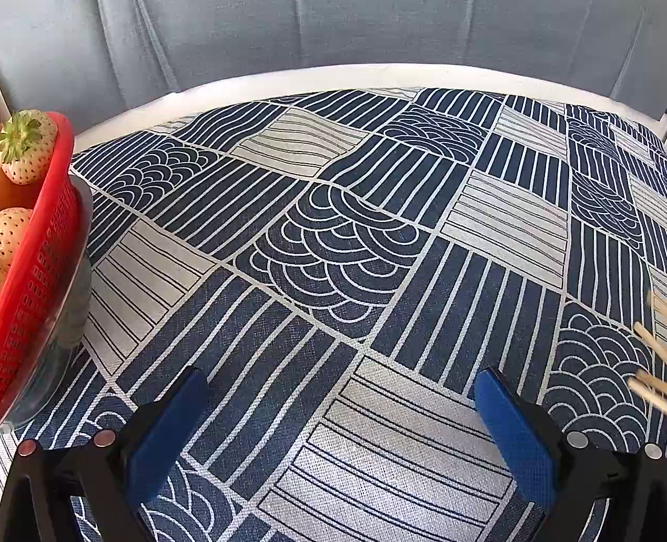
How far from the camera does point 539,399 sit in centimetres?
10.4

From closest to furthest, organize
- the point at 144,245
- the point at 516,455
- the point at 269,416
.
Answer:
the point at 516,455 → the point at 269,416 → the point at 144,245

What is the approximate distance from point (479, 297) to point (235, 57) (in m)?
0.327

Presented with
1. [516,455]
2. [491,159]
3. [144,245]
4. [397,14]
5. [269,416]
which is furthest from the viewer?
[397,14]

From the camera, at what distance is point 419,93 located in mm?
270

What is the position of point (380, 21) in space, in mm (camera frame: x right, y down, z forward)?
(49, -270, 271)

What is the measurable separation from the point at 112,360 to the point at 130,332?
1.6 cm

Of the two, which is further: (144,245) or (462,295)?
(144,245)

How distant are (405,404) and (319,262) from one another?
73 millimetres

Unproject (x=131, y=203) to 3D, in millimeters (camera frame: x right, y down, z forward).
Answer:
(-133, -45, 181)

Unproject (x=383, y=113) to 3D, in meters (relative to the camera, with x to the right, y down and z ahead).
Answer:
(0.041, -0.129, 0.241)

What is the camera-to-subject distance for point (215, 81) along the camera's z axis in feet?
0.969

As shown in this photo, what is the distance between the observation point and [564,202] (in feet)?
0.585

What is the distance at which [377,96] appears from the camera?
263 mm

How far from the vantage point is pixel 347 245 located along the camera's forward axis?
0.501 feet

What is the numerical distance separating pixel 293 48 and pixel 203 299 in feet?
0.957

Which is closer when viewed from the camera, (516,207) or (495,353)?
(495,353)

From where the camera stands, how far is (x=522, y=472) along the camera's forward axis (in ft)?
0.213

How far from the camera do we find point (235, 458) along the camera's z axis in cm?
9.5

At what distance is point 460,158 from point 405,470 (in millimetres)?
193

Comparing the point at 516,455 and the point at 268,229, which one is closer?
the point at 516,455

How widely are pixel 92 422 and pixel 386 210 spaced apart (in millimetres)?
177

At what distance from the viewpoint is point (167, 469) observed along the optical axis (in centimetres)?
7.0
